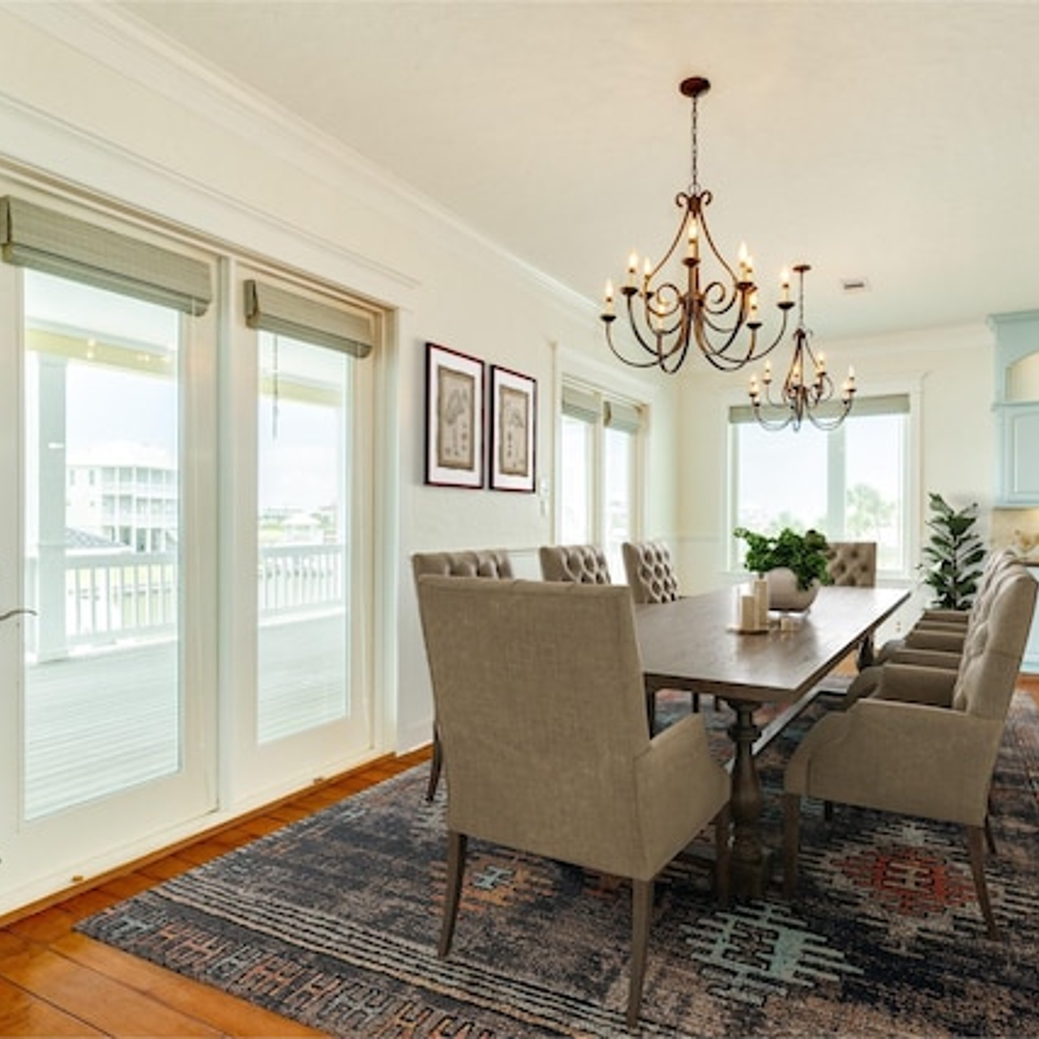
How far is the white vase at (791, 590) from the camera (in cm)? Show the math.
Endpoints: (766, 590), (819, 590)
Real span ≈ 23.5 cm
Span in pixels = 819 − 766 = 53 px
Focal length ≈ 720 px
Depth = focal length × real span ÷ span in pixels = 720 × 23.5 ÷ 53 = 319.2 cm
